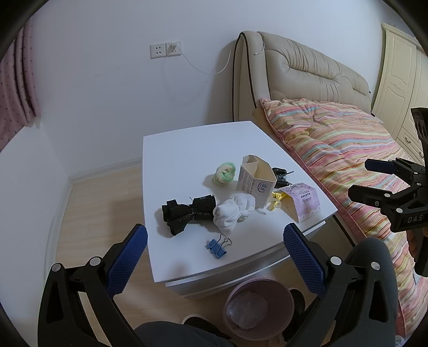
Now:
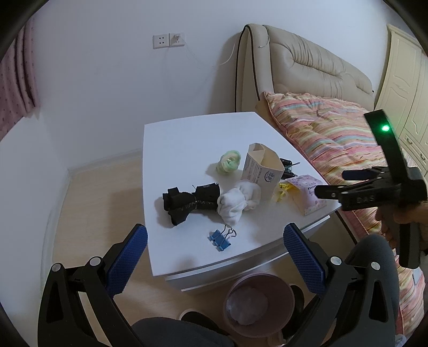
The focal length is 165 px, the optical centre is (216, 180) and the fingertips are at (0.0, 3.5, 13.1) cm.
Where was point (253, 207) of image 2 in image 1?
[248, 216]
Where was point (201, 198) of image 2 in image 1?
[198, 210]
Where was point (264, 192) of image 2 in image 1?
[258, 202]
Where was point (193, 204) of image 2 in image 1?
[190, 216]
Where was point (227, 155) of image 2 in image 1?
[223, 167]
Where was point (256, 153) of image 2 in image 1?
[249, 165]
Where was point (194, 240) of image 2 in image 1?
[192, 248]
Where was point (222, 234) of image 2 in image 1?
[218, 242]
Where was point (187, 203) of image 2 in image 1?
[184, 214]
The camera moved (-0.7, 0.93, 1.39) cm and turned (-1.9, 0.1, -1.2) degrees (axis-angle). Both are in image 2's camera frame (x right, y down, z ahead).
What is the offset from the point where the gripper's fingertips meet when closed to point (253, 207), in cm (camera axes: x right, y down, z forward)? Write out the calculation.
Same point in image 1: (248, 216)
Lens distortion: small
Without the rotation = (248, 216) rotated by (1.9, -0.1, 1.2) degrees = (247, 211)
Shift in x = 247 - 253 = -6 px, too small to triangulate
Depth by eye: about 23.1 cm
Right of the camera: about 5.5 cm
Down from the camera: about 3.9 cm
From the fingertips = (right, down, depth) - fingertips = (5.5, 3.9, 23.1) - (0.0, 3.5, 13.1) = (5.5, 0.4, 10.0) cm
Is that point where the fingertips would close? no
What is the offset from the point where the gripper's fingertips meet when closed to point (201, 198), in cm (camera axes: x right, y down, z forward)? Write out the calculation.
Same point in image 1: (198, 210)
Lens distortion: small
Without the rotation = (198, 210) rotated by (1.9, -0.1, 1.2) degrees = (197, 204)
Shift in y = 204 - 198 = 6 px, too small to triangulate
Depth by eye: about 21.6 cm
Right of the camera = (x - centre x) * depth / focal length = (201 - 216) * 21.6 / 165 = -2.0 cm
Down from the camera = (y - centre y) * depth / focal length = (198 - 180) * 21.6 / 165 = 2.4 cm
From the fingertips = (right, down, depth) - fingertips = (-2.0, 2.4, 21.6) - (0.0, 3.5, 13.1) = (-2.0, -1.1, 8.5) cm
Is that point where the fingertips would close? no
